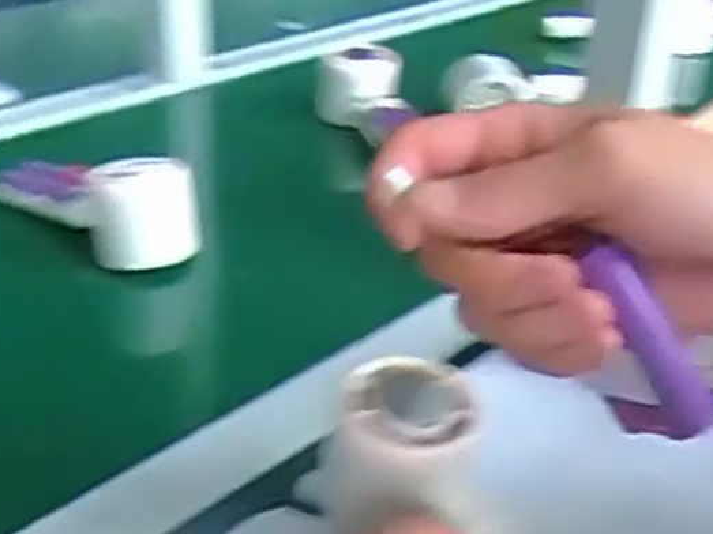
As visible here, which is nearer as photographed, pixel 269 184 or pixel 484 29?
pixel 269 184

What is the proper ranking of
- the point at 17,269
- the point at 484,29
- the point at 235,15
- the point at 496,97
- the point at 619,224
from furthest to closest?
the point at 235,15 → the point at 484,29 → the point at 496,97 → the point at 17,269 → the point at 619,224

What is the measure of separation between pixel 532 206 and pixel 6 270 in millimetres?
418

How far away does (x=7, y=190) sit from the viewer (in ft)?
2.141

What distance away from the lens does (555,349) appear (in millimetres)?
280

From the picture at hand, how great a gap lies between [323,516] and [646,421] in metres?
0.150

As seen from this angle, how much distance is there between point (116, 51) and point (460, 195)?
1032 mm

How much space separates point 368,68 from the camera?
79.9 centimetres

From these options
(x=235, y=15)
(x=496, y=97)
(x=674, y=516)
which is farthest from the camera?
(x=235, y=15)

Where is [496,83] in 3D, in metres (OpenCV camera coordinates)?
(0.112, -0.146, 0.793)

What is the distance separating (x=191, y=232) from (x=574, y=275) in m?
0.362

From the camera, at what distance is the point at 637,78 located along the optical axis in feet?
3.880

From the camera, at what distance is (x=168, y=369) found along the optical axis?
24.55 inches

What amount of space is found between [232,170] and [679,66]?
1.743 ft

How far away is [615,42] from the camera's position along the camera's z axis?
1.098 m

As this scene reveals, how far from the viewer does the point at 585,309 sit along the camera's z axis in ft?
0.891

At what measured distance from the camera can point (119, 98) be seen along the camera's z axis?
0.845 metres

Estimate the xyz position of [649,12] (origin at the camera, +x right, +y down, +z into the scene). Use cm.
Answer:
(31.3, -27.2, 107.0)

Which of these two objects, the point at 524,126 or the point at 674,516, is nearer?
the point at 524,126

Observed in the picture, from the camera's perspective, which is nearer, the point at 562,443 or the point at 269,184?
the point at 562,443

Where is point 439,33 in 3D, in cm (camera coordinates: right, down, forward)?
(9.7, -27.3, 116.3)

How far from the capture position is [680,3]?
42.28 inches

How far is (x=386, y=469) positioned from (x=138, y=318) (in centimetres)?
28.5
